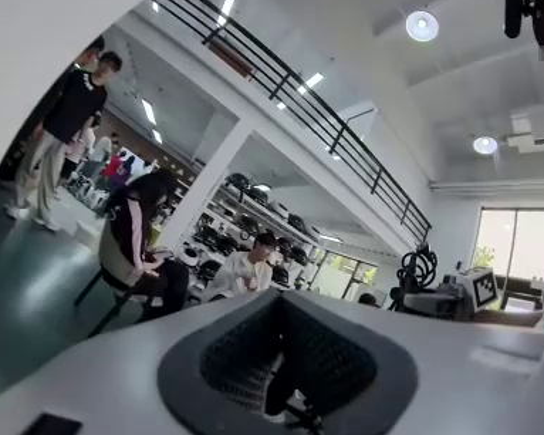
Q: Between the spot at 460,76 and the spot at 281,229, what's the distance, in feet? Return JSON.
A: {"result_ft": 16.3}
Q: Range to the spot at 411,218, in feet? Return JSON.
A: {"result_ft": 15.8}
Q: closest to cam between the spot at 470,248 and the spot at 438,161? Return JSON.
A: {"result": "spot at 470,248"}
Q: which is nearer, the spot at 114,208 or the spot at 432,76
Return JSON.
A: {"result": "spot at 114,208"}
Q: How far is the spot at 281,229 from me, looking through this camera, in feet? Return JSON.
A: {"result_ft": 10.8}
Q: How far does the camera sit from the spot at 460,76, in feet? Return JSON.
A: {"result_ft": 9.9}
